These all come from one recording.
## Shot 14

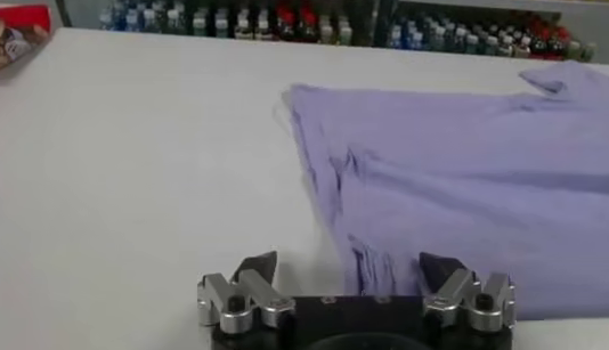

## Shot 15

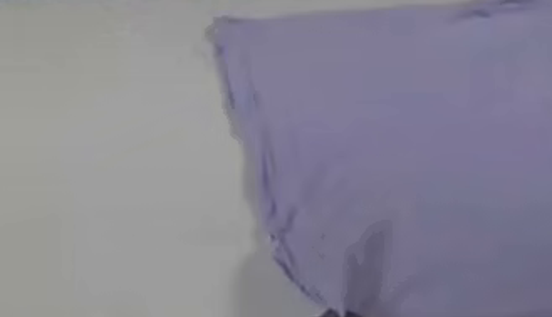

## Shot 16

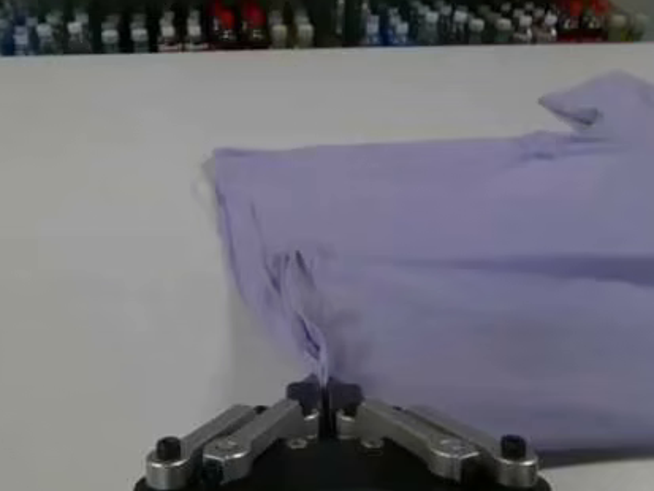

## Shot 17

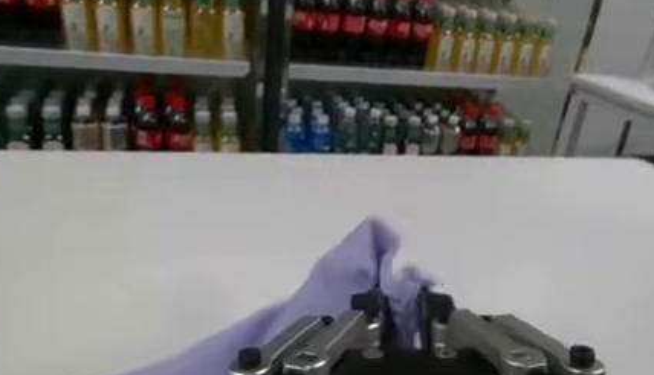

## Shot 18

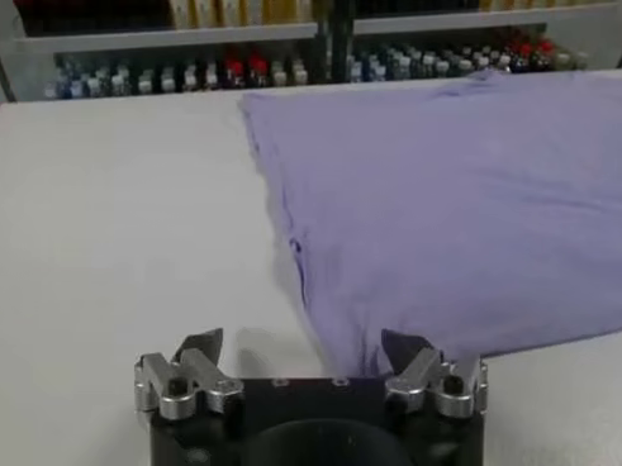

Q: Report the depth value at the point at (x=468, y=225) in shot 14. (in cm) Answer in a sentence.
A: I'd say 27.4 cm.
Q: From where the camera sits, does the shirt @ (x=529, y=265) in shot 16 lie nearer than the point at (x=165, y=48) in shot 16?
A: yes
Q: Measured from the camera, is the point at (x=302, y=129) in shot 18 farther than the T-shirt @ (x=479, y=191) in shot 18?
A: yes
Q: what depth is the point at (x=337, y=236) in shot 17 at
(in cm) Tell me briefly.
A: Roughly 47.2 cm.
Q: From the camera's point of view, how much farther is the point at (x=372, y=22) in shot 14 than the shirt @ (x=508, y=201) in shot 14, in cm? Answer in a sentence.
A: My estimate is 90.8 cm.
